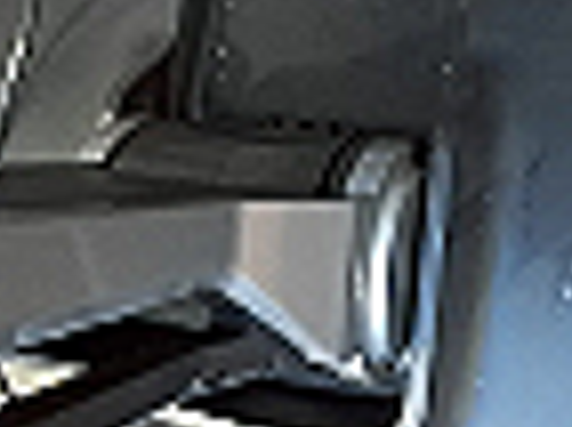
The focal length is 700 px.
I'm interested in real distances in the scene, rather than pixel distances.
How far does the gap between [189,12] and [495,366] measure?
302 millimetres

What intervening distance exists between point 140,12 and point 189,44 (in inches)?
1.56

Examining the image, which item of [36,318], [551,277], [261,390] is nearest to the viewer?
[36,318]

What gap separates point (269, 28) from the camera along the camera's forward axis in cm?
48.1

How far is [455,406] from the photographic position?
38.7 centimetres

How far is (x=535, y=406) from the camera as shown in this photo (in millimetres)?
369

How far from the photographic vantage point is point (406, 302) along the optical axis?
360 mm

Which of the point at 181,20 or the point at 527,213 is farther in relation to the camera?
the point at 181,20

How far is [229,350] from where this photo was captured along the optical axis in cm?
28.1

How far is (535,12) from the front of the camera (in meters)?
0.379

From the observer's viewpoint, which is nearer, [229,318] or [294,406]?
[229,318]

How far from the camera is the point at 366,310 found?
0.330m

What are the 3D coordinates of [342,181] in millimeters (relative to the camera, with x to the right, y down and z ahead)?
(28, -15, 336)

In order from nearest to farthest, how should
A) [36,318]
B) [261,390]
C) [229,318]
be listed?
[36,318]
[229,318]
[261,390]

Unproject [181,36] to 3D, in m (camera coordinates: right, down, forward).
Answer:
(-0.067, -0.118, 0.483)

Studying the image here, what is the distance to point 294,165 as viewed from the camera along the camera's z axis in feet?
1.149

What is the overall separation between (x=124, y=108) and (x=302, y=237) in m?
0.201

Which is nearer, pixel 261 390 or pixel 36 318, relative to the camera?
pixel 36 318

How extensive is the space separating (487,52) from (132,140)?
0.664ft

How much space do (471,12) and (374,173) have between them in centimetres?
13.1

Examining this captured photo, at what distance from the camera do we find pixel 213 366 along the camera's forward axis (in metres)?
0.276

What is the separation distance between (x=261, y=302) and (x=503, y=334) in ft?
0.551

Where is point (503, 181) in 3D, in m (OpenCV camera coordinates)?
(0.122, -0.018, 0.381)
